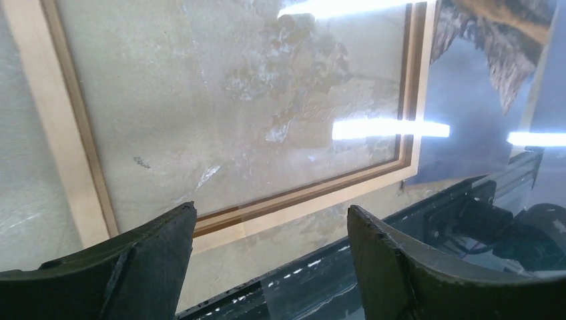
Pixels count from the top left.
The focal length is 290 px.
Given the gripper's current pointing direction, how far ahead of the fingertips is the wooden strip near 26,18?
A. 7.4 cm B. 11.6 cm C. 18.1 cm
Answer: A. 7.4 cm
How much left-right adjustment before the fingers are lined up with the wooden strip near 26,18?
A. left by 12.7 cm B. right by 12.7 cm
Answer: A. left by 12.7 cm
